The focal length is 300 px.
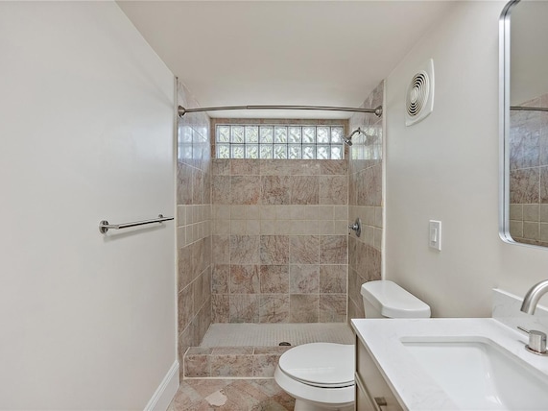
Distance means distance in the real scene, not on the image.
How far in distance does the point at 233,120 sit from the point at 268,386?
2392 mm

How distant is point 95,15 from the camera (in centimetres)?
116

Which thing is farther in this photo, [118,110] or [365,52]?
[365,52]

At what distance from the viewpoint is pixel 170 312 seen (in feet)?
6.42

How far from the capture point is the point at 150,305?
1.66 meters

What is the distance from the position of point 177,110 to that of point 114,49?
793mm

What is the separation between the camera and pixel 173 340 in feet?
6.59

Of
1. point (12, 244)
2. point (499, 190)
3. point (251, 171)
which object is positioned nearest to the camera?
point (12, 244)

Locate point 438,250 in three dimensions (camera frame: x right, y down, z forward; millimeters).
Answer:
(743, 202, 1349)

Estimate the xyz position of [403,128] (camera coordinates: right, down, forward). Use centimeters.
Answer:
(75, -45, 174)

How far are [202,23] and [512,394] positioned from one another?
5.79ft

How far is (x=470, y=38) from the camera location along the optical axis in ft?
3.74

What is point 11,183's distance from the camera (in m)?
0.81

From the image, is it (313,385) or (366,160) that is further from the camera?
(366,160)

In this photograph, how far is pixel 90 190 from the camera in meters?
1.13

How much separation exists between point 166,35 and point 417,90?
4.26 ft

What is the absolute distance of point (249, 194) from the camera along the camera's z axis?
3.10m

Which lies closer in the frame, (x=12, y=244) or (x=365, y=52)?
(x=12, y=244)

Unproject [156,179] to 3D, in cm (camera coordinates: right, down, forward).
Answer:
(-67, -15, 174)

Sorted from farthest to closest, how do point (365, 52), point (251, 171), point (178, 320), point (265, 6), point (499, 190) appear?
point (251, 171)
point (178, 320)
point (365, 52)
point (265, 6)
point (499, 190)

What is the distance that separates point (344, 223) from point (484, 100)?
2117 millimetres

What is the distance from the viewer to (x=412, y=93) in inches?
61.9

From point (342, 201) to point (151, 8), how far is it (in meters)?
2.31
